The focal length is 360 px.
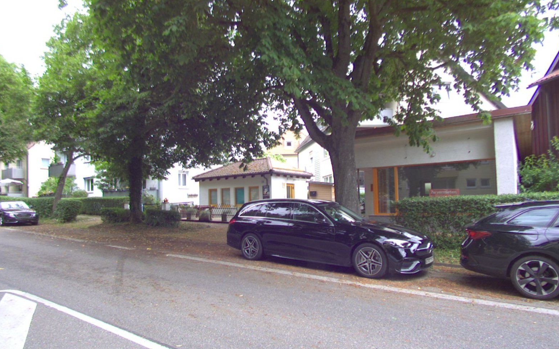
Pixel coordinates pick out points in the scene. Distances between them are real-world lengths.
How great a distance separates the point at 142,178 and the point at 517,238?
14.9 m

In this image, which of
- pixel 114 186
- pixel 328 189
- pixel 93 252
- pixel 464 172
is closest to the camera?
pixel 93 252

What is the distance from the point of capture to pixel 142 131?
14.4m

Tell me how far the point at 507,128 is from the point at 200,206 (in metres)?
17.8

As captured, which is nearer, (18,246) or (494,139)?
(18,246)

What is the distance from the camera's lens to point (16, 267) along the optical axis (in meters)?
7.19

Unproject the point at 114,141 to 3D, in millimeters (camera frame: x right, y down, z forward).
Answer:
(-6117, -1196, 12934)

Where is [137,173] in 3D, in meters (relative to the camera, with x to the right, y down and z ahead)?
(-6.63, -0.06, 16.27)

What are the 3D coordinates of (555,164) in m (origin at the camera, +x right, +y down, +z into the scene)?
(10.40, -0.35, 14.52)

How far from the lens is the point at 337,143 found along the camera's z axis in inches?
410

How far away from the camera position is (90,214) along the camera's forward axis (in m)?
26.7

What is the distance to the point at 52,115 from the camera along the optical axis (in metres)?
13.6

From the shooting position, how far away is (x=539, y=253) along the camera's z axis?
5.55 meters

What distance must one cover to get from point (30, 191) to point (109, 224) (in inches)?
1245

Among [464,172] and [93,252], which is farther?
[464,172]

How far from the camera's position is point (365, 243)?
682 centimetres

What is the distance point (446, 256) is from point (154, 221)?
37.6 ft

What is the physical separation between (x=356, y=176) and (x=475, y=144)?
5719 millimetres

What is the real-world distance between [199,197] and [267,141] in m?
14.2

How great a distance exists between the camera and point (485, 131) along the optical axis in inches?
518

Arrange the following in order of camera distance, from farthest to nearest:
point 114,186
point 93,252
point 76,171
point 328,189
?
point 76,171, point 114,186, point 328,189, point 93,252

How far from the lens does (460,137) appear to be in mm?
13559
